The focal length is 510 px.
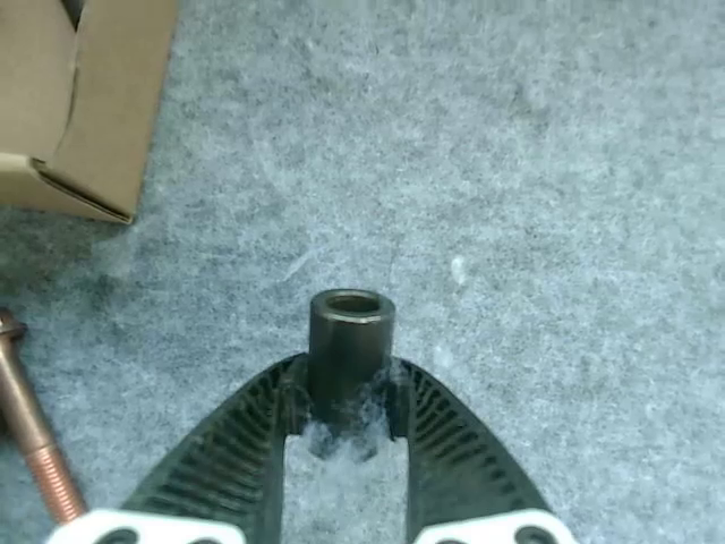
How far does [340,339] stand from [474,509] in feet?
0.140

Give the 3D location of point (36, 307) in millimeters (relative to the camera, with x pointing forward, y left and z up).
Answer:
(167, 111, -12)

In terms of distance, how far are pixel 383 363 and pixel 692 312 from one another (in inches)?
4.79

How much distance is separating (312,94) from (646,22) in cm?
12.5

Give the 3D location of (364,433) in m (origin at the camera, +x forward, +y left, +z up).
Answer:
(0.114, 0.003, -0.036)

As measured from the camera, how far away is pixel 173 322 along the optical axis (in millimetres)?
168

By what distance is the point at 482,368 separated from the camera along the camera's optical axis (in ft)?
0.555

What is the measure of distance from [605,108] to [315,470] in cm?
15.9

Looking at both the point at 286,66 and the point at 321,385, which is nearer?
the point at 321,385

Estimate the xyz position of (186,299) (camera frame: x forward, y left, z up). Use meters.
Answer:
(0.169, 0.063, -0.009)

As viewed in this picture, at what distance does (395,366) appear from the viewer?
0.395ft

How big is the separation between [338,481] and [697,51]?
197mm

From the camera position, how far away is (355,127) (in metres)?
0.178

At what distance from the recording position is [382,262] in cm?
17.3

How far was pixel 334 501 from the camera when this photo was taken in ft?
0.532

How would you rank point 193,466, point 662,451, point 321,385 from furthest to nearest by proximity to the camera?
point 662,451 > point 321,385 > point 193,466

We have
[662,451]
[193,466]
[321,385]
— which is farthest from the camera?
[662,451]

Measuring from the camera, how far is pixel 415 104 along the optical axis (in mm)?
180

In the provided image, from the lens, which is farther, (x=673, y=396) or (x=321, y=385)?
(x=673, y=396)

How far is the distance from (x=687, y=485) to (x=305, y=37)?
199 mm

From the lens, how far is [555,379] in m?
0.170

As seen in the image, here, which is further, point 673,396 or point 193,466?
point 673,396

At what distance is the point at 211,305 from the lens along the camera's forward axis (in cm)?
16.9
